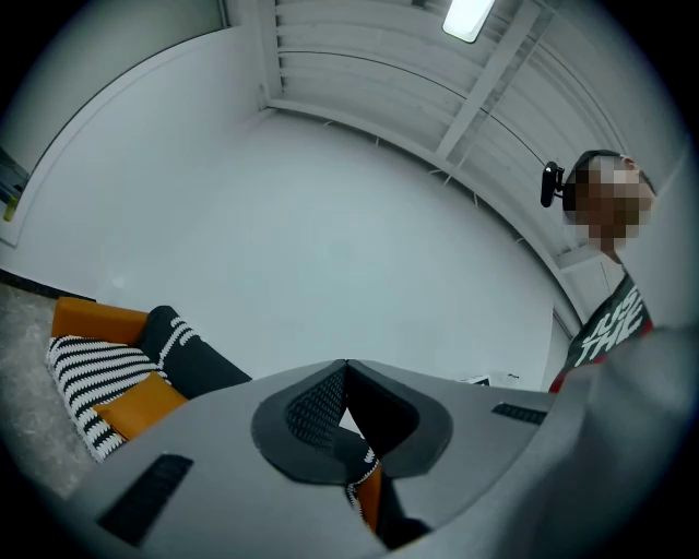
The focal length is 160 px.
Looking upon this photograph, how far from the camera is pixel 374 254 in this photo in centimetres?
102.0

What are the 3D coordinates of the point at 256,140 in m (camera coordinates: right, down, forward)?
(-0.860, -1.307, 1.151)

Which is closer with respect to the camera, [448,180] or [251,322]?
[251,322]

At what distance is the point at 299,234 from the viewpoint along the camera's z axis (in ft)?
3.24

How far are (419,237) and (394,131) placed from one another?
97.8cm

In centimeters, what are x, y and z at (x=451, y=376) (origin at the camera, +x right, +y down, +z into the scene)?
(66.8, 62.6, 86.7)

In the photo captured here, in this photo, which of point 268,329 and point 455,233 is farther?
point 455,233

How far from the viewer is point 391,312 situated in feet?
3.07

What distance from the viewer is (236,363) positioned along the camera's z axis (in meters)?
0.73

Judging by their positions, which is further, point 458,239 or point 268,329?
point 458,239

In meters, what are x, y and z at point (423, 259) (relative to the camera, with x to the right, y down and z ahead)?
(0.513, -0.136, 1.059)

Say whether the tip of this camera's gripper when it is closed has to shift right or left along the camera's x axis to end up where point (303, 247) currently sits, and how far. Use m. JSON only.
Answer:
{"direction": "left", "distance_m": 0.279}

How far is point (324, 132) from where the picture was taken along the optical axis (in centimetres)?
128.8

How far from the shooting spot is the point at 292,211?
1020mm

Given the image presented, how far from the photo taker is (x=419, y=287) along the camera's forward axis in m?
1.00

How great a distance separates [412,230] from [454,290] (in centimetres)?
52.2

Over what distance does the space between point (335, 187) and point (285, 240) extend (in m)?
0.55

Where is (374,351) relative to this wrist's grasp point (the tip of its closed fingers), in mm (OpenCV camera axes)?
(137, 344, 750)

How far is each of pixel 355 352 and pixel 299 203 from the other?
3.293 ft

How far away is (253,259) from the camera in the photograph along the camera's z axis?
90.5 centimetres

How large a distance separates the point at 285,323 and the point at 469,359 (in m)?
1.21

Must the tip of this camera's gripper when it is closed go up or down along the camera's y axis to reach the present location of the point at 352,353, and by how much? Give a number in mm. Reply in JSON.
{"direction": "down", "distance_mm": 345}

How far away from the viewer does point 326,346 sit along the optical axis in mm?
834

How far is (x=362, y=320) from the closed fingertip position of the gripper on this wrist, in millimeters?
815

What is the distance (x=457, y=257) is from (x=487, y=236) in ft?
1.72
